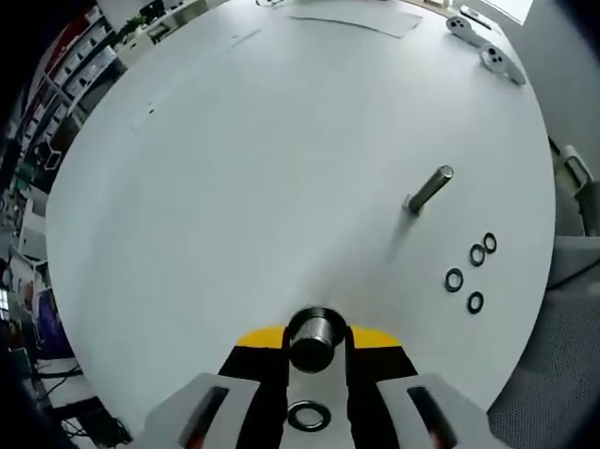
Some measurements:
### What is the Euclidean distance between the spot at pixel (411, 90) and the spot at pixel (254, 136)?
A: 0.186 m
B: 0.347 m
A

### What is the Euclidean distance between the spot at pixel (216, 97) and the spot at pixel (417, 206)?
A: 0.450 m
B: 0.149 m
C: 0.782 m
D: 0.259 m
D

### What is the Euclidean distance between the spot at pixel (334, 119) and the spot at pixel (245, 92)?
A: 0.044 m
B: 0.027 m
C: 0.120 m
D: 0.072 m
C

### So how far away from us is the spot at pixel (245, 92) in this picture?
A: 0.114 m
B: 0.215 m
B

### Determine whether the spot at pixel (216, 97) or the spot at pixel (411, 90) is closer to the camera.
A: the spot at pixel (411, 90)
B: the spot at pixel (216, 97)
A

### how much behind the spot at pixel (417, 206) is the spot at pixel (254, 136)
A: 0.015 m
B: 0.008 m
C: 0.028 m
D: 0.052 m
D

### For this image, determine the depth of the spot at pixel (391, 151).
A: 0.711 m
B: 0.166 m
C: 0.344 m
B

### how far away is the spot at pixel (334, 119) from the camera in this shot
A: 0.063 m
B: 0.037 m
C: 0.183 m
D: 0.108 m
C

